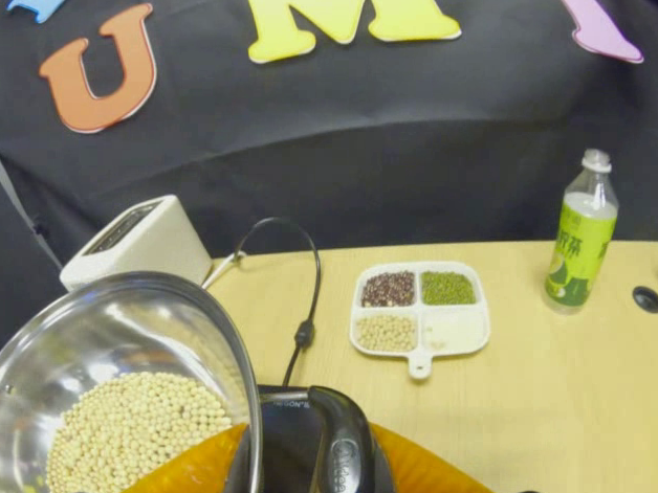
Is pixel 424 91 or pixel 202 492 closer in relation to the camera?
pixel 202 492

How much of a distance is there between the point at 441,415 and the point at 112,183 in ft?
2.478

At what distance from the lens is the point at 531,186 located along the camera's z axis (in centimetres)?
55.2

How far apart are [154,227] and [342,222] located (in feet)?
1.155

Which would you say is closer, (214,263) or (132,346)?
(132,346)

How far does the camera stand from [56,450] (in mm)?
152

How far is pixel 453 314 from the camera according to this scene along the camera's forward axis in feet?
1.186

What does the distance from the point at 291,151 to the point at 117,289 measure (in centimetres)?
44.5

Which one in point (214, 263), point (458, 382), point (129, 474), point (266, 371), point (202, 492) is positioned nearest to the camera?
point (202, 492)

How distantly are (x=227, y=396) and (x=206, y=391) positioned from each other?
2.3 centimetres

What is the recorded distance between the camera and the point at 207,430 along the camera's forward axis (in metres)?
0.170

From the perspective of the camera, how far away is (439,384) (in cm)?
29.8

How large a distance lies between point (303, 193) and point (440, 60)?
15.03 inches

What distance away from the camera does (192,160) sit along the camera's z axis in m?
0.602

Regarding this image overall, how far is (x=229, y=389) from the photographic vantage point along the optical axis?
0.605 feet

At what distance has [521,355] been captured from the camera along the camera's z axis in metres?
0.304

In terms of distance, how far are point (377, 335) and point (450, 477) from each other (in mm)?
280

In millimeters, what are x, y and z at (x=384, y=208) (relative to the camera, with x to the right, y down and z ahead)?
(104, -82, 629)

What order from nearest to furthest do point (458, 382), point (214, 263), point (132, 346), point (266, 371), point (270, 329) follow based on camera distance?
point (132, 346) → point (458, 382) → point (266, 371) → point (270, 329) → point (214, 263)

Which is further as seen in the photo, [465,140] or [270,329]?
[465,140]

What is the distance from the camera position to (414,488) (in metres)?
0.078

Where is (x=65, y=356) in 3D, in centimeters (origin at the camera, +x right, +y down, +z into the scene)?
(-22.5, 9.7, 20.8)

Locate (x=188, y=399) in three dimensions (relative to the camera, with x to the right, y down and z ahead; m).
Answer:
(-0.096, 0.116, 0.194)
